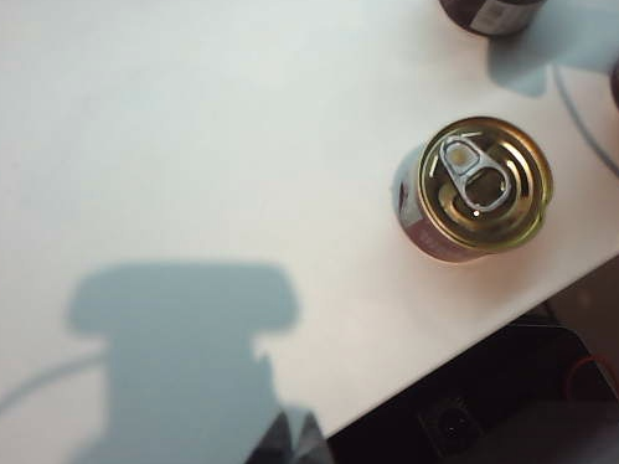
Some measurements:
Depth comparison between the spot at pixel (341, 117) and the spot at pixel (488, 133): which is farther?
the spot at pixel (341, 117)
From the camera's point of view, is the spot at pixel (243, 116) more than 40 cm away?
no
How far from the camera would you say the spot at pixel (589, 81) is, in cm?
26.2 cm
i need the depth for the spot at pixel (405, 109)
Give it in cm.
25.3 cm
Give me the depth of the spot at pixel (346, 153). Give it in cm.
24.7 cm
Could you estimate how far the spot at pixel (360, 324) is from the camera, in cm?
23.4 cm
